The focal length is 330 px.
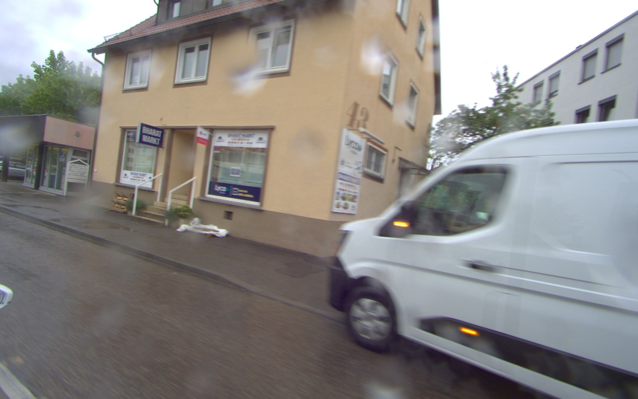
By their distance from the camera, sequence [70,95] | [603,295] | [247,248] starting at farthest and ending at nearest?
[70,95], [247,248], [603,295]

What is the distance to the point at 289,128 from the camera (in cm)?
949

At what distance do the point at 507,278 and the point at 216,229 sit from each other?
29.8 ft

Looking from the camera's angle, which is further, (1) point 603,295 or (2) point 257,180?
(2) point 257,180

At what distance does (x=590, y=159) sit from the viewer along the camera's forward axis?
8.40 feet

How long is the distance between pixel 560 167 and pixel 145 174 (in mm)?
14035

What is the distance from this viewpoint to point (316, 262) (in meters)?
8.67

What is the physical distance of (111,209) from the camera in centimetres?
1386

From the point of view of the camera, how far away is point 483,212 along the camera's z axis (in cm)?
303

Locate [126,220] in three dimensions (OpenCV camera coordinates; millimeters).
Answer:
(-6835, 405, 11572)

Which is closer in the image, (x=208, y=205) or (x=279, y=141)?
(x=279, y=141)

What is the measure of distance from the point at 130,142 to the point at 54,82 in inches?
1002

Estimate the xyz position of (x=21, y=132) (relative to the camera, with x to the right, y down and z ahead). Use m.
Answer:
(-22.42, -5.46, 24.56)

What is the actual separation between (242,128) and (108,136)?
8.42 meters

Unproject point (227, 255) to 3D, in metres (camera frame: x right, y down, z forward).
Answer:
(-2.19, 1.08, 7.73)

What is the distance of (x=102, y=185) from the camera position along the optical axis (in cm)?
1487

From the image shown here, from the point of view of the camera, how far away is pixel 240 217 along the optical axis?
10.4 metres

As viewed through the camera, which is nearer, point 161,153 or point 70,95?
point 161,153

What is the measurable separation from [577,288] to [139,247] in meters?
7.96

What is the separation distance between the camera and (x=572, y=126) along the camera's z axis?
2702 millimetres

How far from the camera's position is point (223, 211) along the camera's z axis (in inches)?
424

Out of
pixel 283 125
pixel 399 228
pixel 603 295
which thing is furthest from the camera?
pixel 283 125

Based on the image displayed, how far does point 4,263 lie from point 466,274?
107 feet
